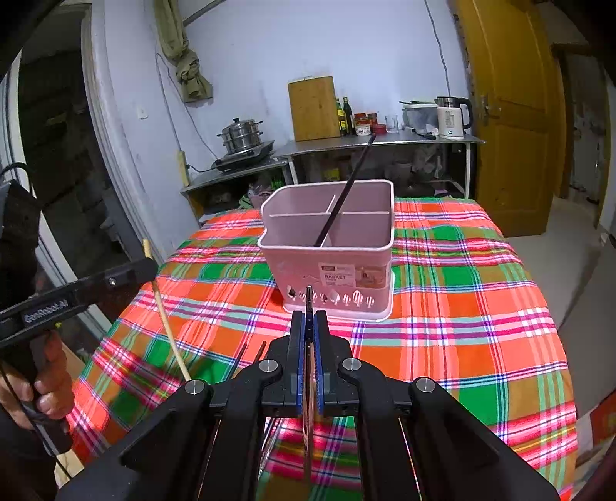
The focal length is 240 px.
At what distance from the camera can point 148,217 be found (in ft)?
3.771

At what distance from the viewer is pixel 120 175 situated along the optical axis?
38.13 inches

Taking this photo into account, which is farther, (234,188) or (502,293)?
(234,188)

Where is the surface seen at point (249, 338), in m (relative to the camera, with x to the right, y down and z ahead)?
(-0.073, 0.104, 0.290)

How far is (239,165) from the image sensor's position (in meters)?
1.263

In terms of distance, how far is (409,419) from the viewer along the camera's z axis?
59mm

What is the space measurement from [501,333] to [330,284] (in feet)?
0.715

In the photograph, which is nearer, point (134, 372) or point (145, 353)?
point (134, 372)

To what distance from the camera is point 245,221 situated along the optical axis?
0.606 metres

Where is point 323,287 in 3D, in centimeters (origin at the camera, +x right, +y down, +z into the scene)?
(2.0, 3.2, 26.7)

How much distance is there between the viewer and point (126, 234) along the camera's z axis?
5.371 ft

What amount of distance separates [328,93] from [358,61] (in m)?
0.321

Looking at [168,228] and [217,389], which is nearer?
[217,389]

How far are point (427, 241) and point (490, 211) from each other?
1333 millimetres

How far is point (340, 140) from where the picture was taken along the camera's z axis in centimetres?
127.3

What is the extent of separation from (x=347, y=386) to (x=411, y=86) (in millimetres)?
1736

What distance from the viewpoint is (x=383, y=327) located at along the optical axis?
0.261 metres
